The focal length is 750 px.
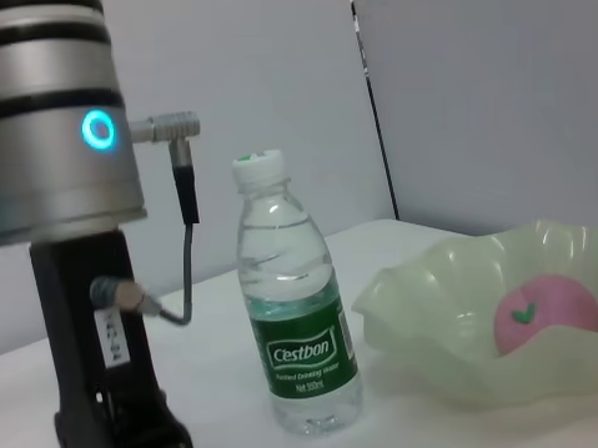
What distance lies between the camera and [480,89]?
0.739 metres

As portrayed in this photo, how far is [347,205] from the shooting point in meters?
0.943

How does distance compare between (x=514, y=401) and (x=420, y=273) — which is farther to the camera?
(x=420, y=273)

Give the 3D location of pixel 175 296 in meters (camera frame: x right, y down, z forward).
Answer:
(-0.140, 0.082, 0.848)

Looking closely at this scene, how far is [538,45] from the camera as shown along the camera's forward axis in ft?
2.128

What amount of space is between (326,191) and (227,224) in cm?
13.0

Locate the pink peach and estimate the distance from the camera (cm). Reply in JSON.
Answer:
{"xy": [548, 313], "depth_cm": 47.1}

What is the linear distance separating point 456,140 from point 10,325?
515 millimetres

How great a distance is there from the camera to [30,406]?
63.6 cm

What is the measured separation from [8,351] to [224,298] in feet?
0.796

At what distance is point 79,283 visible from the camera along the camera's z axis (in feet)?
0.943

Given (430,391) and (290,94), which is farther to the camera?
(290,94)

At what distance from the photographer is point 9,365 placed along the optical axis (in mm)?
754

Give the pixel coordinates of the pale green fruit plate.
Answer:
[446, 346]

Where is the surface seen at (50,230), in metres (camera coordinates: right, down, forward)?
(-0.091, 0.002, 0.276)

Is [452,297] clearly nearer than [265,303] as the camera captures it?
No

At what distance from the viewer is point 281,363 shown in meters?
0.462

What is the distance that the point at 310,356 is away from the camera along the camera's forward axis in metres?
0.458

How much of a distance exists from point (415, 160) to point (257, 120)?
18.9 cm
